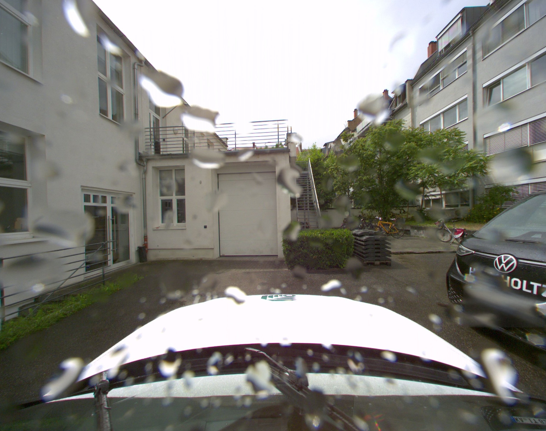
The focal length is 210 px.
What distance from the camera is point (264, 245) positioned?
8672 mm

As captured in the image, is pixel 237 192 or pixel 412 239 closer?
pixel 237 192

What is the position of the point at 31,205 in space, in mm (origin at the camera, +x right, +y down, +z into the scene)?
(-6353, -262, 5651)

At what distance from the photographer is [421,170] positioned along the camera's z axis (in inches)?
443

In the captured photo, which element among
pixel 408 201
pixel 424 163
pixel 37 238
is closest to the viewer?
pixel 37 238

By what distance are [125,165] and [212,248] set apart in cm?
420

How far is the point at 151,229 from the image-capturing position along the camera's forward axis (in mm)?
8278

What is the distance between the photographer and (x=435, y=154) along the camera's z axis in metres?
12.0

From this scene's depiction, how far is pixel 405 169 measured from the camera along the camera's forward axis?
1290 cm

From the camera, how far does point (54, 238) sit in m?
5.20

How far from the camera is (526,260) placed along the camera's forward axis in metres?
2.23

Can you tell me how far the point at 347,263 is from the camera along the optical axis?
6013mm

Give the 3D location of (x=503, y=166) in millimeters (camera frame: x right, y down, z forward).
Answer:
(13224, -2774, 11936)

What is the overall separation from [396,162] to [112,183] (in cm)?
1448

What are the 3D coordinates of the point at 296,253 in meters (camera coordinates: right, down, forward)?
(0.64, 1.03, 5.87)

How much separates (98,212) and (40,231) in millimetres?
3726

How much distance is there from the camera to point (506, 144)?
38.4ft

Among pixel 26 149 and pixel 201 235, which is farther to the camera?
pixel 201 235

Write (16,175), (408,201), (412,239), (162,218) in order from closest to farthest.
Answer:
1. (16,175)
2. (162,218)
3. (412,239)
4. (408,201)

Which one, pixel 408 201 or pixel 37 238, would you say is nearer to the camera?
pixel 37 238

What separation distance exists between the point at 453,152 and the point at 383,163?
351cm

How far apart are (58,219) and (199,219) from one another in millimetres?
3778

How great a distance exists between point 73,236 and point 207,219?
3.71m
